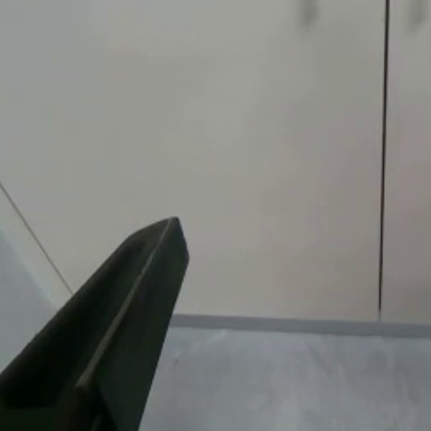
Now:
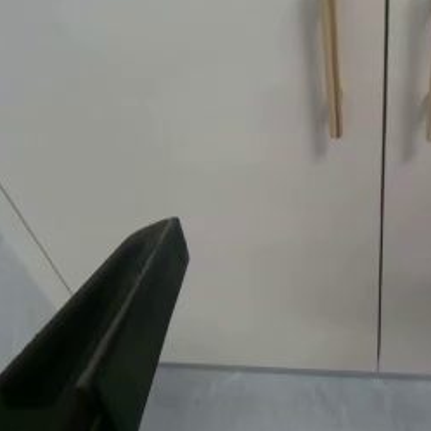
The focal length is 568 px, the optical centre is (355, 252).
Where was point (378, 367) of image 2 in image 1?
[379, 318]
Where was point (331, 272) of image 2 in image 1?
[323, 188]
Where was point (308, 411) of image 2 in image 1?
[301, 371]
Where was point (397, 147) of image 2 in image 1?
[401, 6]
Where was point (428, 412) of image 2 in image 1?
out of view
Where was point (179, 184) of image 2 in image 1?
[139, 64]
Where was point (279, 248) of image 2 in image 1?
[262, 155]
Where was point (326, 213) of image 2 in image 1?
[316, 105]
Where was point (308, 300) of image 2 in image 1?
[298, 227]
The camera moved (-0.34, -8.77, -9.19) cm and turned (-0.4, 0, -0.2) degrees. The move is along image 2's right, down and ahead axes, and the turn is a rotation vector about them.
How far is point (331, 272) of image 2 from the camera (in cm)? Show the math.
Same point in image 1: (323, 188)
Lens distortion: small
Without the rotation = (323, 188) rotated by (0.4, 0, 0.2) degrees = (323, 184)
Parallax in y = 184 − 272 = -88 px
Pixels from centre = 184 − 252 = -68 px
Depth = (focal length × move down − pixels from centre × move ahead) ÷ parallax = (568 × (-8.77) − (-68) × (-9.19)) ÷ (-88) = (-4981.36 − 624.92) ÷ (-88) = -5606.28 ÷ (-88) = 63.7 cm
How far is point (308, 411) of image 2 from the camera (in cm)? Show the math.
Same point in image 1: (301, 371)
Lens distortion: small
Without the rotation = (301, 371) rotated by (0.4, 0, 0.2) degrees = (301, 367)
Parallax in y = 367 − 411 = -44 px
Pixels from centre = 367 − 252 = 115 px
Depth = (focal length × move down − pixels from centre × move ahead) ÷ parallax = (568 × (-8.77) − 115 × (-9.19)) ÷ (-44) = (-4981.36 − (-1056.85)) ÷ (-44) = -3924.51 ÷ (-44) = 89.2 cm
